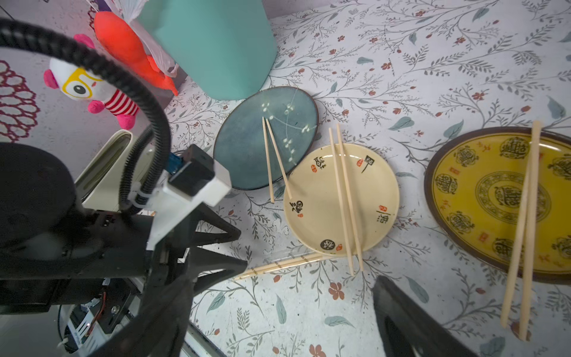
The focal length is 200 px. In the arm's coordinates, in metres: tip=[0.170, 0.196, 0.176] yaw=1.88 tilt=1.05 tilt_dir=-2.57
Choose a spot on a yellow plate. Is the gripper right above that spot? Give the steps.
Yellow plate: at (476, 169)
Spot straight below the gripper: (345, 296)
Gap right in the picture ≈ 0.165 m
Gap up in the picture ≈ 0.120 m
Picture right, in the arm's axes = (cos(yaw), sin(yaw)) = (cos(1.88), sin(1.88)) = (-0.304, 0.953)
Picture up, in the arm's axes = (-sin(yaw), cos(yaw)) = (-0.953, -0.304)
Move = gap right × picture right + gap up × picture up = 0.165 × (-0.304, 0.953) + 0.120 × (-0.953, -0.304) = (-0.165, 0.121) m
Goal = tip + move = (0.170, 0.196) + (-0.165, 0.121) = (0.005, 0.317) m
Length of the move = √((-0.165)² + 0.121²) = 0.205 m
Lined up (within 0.02 m)? 0.205 ≥ 0.02, so no
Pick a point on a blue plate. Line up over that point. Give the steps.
Blue plate: at (284, 104)
Spot straight below the gripper: (345, 296)
Gap right in the picture ≈ -0.071 m
Gap up in the picture ≈ 0.308 m
Picture right, in the arm's axes = (cos(yaw), sin(yaw)) = (cos(1.88), sin(1.88)) = (-0.304, 0.953)
Picture up, in the arm's axes = (-sin(yaw), cos(yaw)) = (-0.953, -0.304)
Move = gap right × picture right + gap up × picture up = -0.071 × (-0.304, 0.953) + 0.308 × (-0.953, -0.304) = (-0.272, -0.161) m
Goal = tip + move = (0.170, 0.196) + (-0.272, -0.161) = (-0.102, 0.035) m
Length of the move = √((-0.272)² + (-0.161)²) = 0.316 m
Lined up already (within 0.02 m)? 0.316 ≥ 0.02, so no
